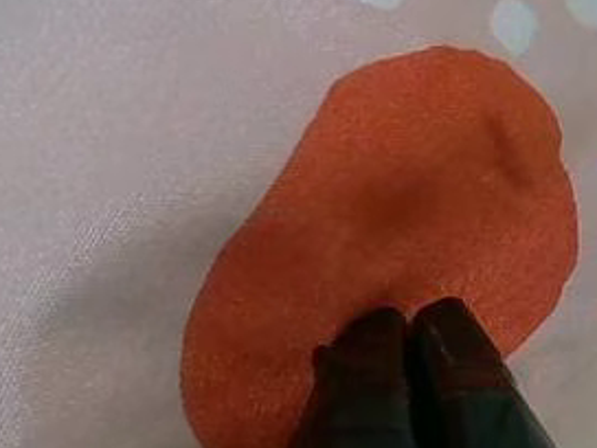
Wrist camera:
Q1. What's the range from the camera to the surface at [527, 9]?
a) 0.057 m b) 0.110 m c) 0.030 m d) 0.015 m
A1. b

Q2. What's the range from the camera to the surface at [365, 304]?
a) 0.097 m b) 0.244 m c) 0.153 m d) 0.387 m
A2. a

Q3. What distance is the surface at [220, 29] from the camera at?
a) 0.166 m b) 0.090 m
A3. b

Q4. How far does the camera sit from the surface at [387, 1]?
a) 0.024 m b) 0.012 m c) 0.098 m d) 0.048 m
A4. c

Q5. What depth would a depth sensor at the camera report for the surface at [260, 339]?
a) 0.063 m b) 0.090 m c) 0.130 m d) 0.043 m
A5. b

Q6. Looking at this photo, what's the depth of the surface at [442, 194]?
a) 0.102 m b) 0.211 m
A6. a

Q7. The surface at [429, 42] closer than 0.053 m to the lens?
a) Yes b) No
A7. b

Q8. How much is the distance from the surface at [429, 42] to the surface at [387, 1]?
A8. 0.007 m.

